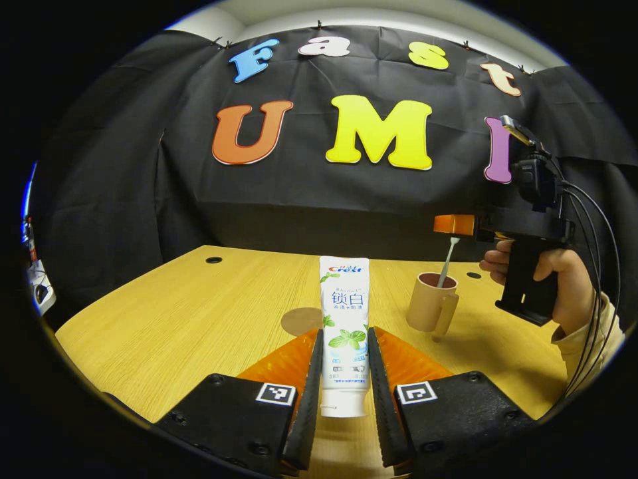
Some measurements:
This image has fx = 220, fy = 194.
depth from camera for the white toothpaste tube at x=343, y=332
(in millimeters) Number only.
119

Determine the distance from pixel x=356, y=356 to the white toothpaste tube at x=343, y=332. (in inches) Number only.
0.8

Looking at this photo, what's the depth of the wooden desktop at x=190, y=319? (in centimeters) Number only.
28.9

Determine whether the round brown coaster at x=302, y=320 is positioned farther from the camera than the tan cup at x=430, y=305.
Yes.

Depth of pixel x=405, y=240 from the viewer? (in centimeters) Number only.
64.4

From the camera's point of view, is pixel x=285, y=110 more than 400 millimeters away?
Yes.

